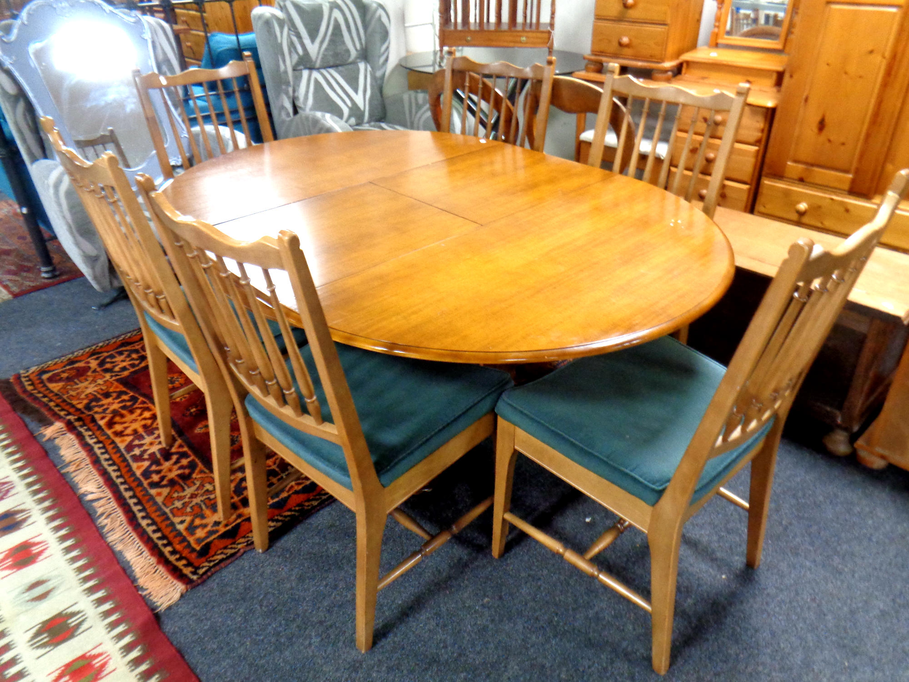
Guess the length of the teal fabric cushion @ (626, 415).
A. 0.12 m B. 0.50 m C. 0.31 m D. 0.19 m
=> B.
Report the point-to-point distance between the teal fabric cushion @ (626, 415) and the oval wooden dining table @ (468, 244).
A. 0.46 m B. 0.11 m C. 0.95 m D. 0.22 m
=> A.
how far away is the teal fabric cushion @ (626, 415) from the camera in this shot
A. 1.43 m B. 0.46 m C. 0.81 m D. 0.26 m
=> A.
